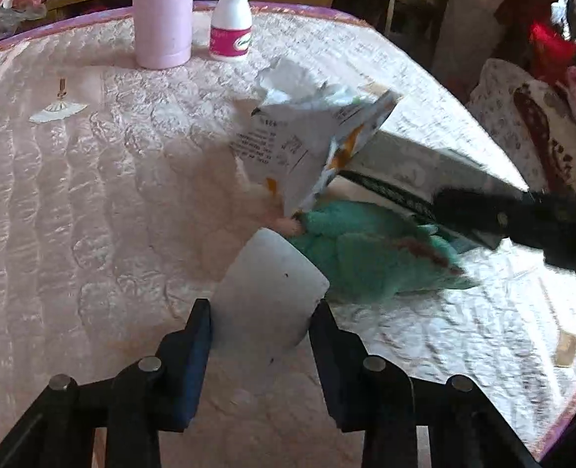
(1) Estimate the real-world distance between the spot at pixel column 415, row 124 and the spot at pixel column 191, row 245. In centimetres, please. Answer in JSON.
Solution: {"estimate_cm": 29.2}
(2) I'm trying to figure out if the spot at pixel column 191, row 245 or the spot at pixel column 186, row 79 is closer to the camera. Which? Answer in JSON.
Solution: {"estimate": "spot at pixel column 191, row 245"}
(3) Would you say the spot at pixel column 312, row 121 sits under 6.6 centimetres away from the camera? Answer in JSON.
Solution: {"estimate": false}
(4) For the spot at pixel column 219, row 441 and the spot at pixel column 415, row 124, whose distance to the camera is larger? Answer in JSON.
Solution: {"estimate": "spot at pixel column 415, row 124"}
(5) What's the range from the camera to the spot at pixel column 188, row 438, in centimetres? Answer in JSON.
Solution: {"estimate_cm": 11.9}
